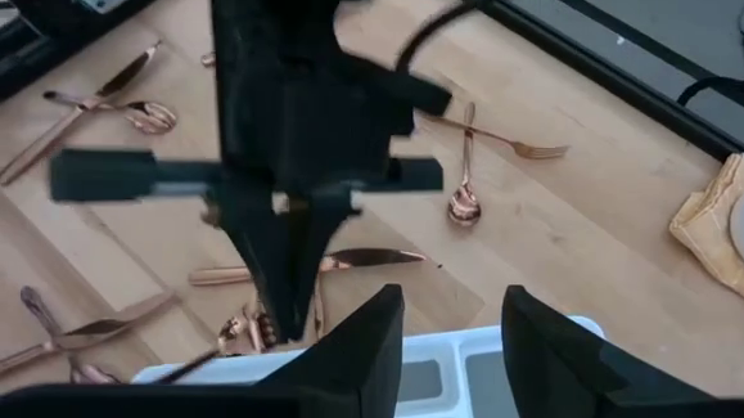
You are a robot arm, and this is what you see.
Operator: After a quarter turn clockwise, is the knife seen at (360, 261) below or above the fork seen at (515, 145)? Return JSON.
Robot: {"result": "above"}
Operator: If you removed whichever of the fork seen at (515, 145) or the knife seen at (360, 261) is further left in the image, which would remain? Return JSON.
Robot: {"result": "the fork"}
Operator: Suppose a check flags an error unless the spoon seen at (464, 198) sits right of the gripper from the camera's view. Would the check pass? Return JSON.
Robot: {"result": "yes"}
